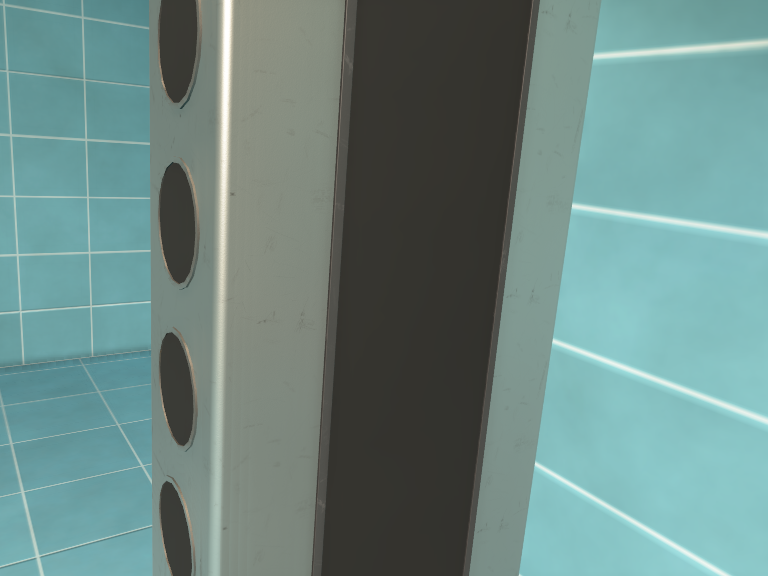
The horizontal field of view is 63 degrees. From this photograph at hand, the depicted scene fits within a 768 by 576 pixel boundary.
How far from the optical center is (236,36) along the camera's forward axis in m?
0.27

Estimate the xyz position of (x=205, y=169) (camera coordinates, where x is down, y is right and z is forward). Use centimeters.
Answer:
(-5.5, -8.2, 29.1)

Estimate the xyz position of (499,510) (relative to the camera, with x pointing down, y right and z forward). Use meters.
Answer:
(0.159, 0.082, 0.450)

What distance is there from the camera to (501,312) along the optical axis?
40.1cm

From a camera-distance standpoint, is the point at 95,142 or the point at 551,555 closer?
the point at 551,555

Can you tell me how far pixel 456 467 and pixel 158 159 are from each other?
263 millimetres

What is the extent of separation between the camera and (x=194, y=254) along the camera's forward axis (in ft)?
1.01

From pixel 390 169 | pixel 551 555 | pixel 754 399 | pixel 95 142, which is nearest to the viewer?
pixel 390 169

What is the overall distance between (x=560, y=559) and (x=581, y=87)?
2.900 ft

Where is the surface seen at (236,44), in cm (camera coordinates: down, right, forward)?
(-10.4, -6.3, 27.0)

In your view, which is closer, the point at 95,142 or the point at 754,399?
the point at 754,399

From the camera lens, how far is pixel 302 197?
0.999ft

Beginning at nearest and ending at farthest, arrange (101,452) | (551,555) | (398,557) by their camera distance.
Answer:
(398,557)
(551,555)
(101,452)

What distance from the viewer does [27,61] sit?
225.8 centimetres

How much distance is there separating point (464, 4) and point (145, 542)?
4.905 feet

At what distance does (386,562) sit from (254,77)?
0.969 ft

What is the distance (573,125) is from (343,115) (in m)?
0.17

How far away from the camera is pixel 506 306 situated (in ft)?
1.33

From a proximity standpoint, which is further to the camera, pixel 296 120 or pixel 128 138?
pixel 128 138

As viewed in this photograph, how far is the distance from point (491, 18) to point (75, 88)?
243.0cm

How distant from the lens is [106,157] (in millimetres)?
2476

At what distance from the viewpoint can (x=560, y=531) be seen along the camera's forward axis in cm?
104.3

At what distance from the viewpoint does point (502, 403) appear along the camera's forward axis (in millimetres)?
425
